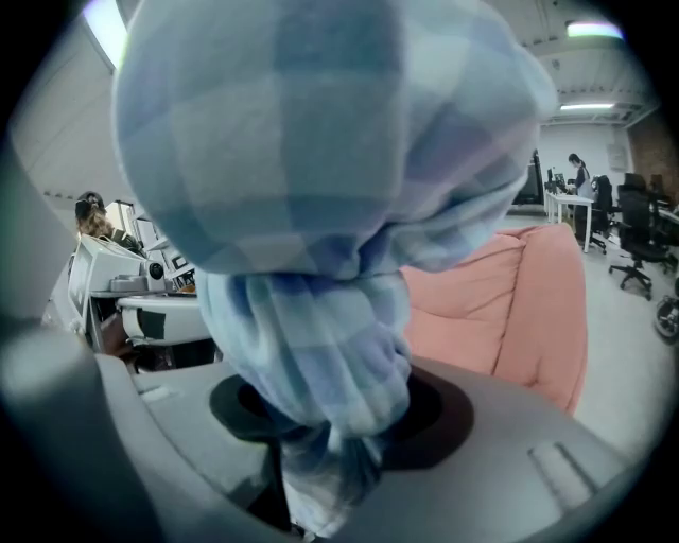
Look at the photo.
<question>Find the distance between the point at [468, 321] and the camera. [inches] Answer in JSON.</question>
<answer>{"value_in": 14}</answer>
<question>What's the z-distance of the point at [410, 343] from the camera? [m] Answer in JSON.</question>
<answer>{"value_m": 0.46}</answer>
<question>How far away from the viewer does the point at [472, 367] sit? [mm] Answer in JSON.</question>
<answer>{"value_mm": 308}</answer>
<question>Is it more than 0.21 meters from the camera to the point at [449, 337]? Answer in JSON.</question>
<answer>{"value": true}</answer>
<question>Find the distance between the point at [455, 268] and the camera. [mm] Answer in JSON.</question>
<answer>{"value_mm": 376}</answer>
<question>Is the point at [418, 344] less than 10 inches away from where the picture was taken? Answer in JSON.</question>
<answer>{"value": false}</answer>
